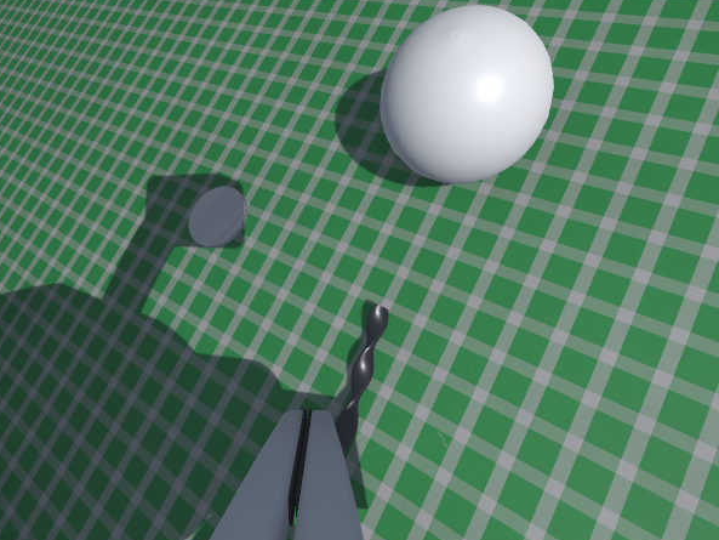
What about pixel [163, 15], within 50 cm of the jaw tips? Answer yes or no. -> yes
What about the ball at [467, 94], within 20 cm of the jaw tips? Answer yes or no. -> yes
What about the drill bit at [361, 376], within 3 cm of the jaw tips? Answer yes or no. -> yes
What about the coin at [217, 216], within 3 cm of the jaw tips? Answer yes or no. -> no
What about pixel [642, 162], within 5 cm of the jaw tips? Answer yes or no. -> no
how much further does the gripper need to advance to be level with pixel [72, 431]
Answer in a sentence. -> For the fingertips to be even with pixel [72, 431], the arm must advance 1.1 in.
